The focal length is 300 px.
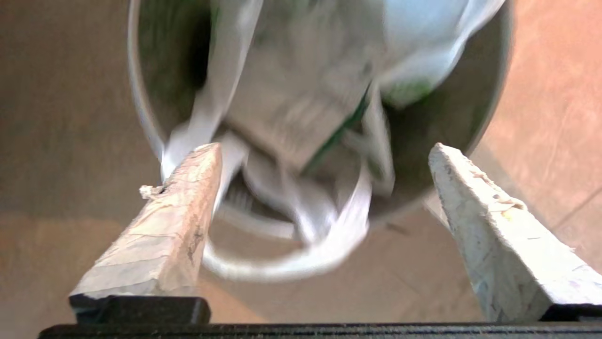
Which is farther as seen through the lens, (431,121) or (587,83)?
(587,83)

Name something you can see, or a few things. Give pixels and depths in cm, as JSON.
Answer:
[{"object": "steel bin", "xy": [474, 117], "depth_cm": 20.6}, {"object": "trash bag", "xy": [301, 94], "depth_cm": 27.9}]

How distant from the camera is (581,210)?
64.0cm

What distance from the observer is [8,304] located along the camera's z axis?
0.511 meters

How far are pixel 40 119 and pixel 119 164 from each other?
119 mm

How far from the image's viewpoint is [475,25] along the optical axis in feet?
0.560

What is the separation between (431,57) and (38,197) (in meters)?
0.583

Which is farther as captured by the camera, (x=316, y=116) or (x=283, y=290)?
(x=283, y=290)

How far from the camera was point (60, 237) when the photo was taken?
1.623 ft

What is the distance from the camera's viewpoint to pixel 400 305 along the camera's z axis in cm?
62.5

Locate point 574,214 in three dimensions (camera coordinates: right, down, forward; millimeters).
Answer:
(584, 94, 641)

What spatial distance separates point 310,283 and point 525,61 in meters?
0.543

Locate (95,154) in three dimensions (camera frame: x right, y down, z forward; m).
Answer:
(-0.320, -0.026, 0.460)

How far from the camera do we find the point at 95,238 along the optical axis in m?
0.504

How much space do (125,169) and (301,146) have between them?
0.352 m

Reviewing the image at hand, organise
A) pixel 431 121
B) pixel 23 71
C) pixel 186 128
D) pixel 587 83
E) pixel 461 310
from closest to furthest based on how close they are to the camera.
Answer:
pixel 186 128 → pixel 431 121 → pixel 23 71 → pixel 587 83 → pixel 461 310

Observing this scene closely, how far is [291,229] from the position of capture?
0.649ft

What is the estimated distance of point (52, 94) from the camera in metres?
0.424
